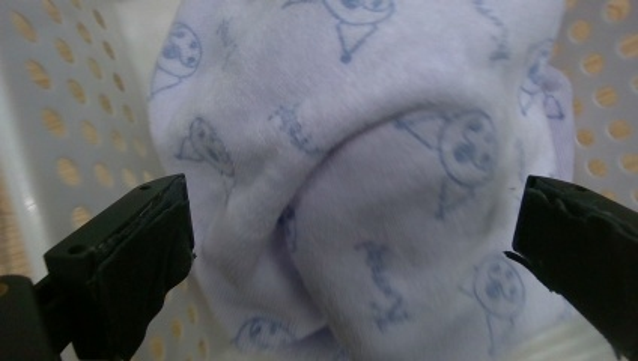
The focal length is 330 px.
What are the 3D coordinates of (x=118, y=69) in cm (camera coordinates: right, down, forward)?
(-9.1, -5.0, 14.6)

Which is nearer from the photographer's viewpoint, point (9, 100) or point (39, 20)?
point (9, 100)

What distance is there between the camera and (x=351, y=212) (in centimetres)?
8.7

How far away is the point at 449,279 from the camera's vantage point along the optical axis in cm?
9.6

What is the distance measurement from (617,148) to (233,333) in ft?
0.58

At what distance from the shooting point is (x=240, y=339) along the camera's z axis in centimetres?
12.0

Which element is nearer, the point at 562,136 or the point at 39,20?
the point at 39,20

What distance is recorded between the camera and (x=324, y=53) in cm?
8.0

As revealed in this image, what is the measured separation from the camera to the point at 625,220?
6.3 centimetres

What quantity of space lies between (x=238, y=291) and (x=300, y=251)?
0.03 m

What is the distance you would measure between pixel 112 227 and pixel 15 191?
0.04 m

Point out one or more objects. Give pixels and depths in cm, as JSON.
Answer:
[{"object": "cloth", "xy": [361, 187], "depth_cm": 8.4}]

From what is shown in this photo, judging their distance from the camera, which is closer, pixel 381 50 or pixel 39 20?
pixel 381 50

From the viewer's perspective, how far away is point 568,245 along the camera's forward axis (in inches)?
2.82

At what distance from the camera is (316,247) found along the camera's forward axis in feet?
0.31

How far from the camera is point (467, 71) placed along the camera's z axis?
0.08m

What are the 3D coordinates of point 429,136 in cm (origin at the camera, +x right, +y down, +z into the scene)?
(2.7, -1.1, 8.0)

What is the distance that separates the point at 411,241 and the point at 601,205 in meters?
0.04
